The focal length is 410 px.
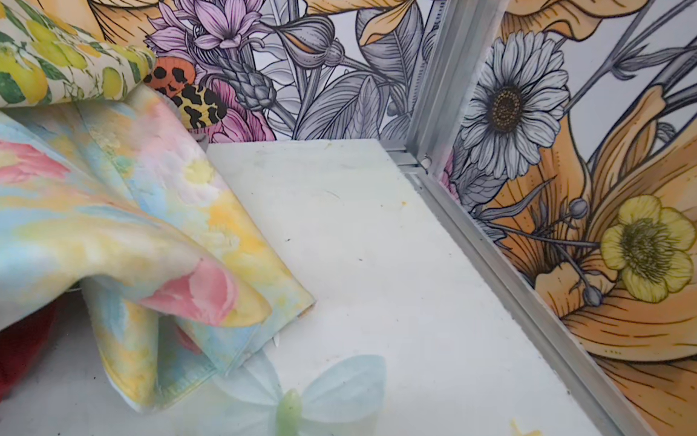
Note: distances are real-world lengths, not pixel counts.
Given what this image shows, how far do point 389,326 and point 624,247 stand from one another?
7.08 inches

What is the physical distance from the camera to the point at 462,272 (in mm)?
330

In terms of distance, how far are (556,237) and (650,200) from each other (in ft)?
0.243

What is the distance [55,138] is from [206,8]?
22.2 centimetres

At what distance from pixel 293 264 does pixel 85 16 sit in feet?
0.919

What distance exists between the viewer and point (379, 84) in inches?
18.87

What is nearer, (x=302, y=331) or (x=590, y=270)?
(x=302, y=331)

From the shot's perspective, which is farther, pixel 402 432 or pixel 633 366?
pixel 633 366

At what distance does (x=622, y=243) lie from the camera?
0.340 meters

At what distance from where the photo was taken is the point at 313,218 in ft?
1.133

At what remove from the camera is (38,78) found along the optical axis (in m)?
0.179

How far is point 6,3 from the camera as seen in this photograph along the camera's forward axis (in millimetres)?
188

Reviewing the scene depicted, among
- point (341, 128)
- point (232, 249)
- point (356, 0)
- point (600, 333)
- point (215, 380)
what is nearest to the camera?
point (215, 380)

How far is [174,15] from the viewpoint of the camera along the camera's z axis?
0.362m

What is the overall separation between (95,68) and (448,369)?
27.6 centimetres

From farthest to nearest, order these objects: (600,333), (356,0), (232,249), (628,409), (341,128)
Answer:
1. (341,128)
2. (356,0)
3. (600,333)
4. (628,409)
5. (232,249)

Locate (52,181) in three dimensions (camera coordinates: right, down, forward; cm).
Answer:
(-9.6, -1.2, 11.5)

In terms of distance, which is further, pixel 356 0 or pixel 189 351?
pixel 356 0

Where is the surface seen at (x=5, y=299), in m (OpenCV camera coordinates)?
(-0.079, 0.017, 0.078)

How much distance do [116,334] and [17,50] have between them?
0.469 feet

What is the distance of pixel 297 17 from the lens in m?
0.408

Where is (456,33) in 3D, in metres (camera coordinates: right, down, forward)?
(0.099, -0.169, 0.462)

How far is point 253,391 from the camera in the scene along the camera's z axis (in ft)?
0.696
